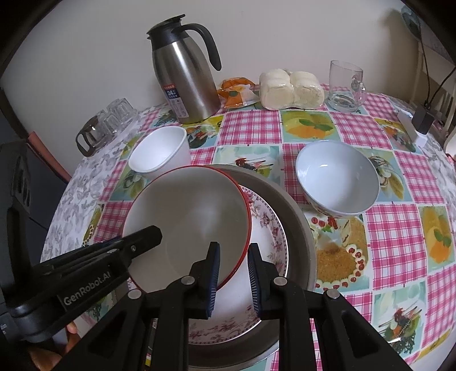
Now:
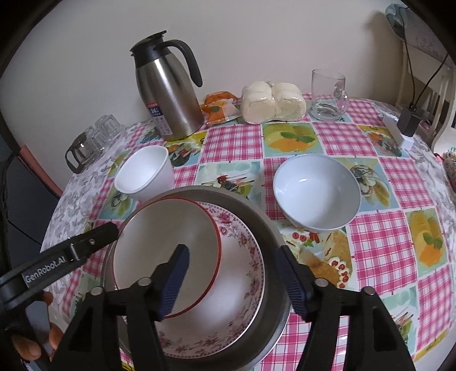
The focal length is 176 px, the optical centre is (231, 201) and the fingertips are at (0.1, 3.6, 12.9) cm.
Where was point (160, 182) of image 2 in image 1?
[176, 162]
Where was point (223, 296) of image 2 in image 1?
[242, 279]
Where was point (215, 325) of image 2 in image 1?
[232, 309]
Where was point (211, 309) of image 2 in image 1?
[229, 292]
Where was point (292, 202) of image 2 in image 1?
[313, 186]
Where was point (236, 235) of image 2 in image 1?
[258, 215]
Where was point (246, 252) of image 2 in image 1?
[268, 232]
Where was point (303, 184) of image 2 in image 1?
[324, 170]
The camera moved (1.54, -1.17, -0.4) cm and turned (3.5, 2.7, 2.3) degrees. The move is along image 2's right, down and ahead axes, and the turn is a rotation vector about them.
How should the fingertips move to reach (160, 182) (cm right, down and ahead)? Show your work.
Match in image 1: (176, 162)
Lens distortion: small
Without the rotation = (176, 162) rotated by (-3.5, -2.7, -2.3) degrees = (166, 175)
Disparity in y = 175 - 182 = -7 px, too small to triangulate
Depth by eye ≈ 27.3 cm
Right of the camera ≈ -11.7 cm
Down from the camera ≈ -3.2 cm
From the fingertips = (right, down, depth) - fingertips = (-11.7, -3.2, 27.3) - (0.1, 3.6, 12.9) = (-11.8, -6.8, 14.4) cm
Between the fingers? no
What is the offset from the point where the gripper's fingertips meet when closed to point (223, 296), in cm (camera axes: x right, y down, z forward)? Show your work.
Match in image 1: (242, 279)
Lens distortion: too large to triangulate
Depth by eye ≈ 16.4 cm
Right of the camera ≈ -0.8 cm
Down from the camera ≈ 10.0 cm
From the fingertips = (right, down, depth) - fingertips = (-0.8, 10.0, 16.4) - (0.1, 3.6, 12.9) = (-0.9, 6.4, 3.5) cm
Between the fingers? no
